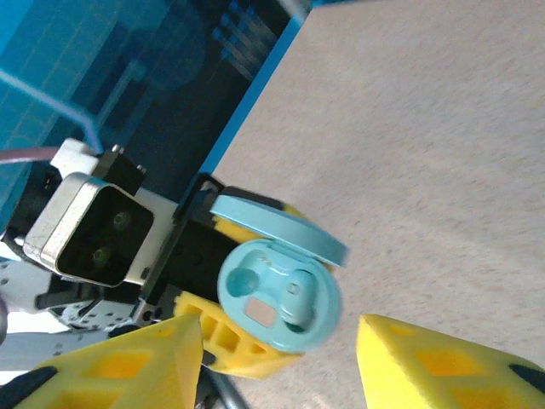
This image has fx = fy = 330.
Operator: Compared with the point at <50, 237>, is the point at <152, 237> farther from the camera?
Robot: yes
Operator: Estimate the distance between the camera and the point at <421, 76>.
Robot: 49.6cm
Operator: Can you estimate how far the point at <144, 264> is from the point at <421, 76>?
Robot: 48.2cm
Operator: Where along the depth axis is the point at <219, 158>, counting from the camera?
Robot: 78.1cm
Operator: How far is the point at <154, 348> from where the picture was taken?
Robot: 7.0cm
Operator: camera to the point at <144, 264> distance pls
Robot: 19.5cm
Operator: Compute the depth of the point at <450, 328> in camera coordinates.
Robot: 34.6cm
